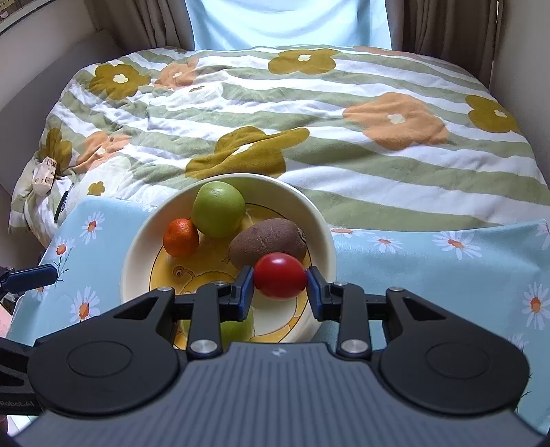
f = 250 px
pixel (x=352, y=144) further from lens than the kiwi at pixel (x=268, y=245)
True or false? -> True.
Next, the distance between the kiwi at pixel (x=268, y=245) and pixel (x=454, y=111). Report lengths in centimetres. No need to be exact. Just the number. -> 75
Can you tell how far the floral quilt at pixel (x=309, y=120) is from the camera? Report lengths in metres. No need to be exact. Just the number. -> 0.65
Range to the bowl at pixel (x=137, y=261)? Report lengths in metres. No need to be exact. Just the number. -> 0.23
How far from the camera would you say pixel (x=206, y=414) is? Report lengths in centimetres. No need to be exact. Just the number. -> 4
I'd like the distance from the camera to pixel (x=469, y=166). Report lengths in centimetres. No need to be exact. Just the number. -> 46
